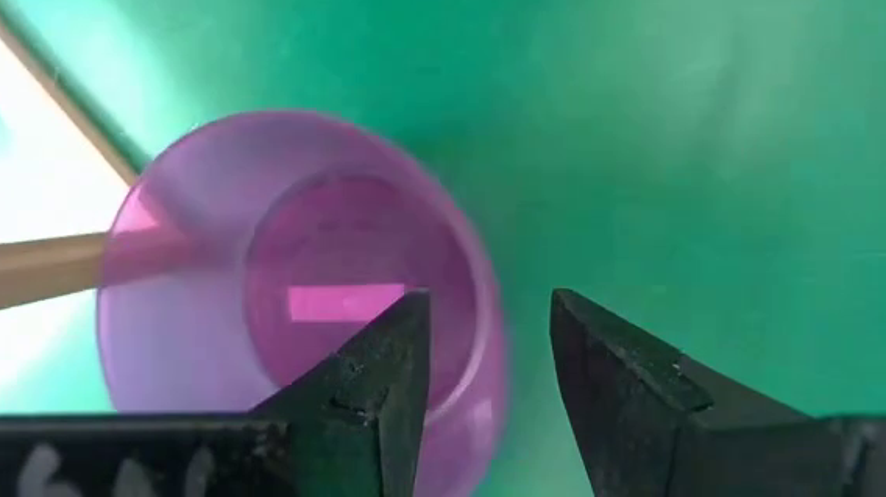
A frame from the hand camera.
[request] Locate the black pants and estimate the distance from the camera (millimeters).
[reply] This photo doesn't show any black pants.
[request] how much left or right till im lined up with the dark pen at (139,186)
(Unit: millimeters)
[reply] I don't see any dark pen in this image.
[request] Find a purple bowl and give the pixel.
[reply] (294,271)
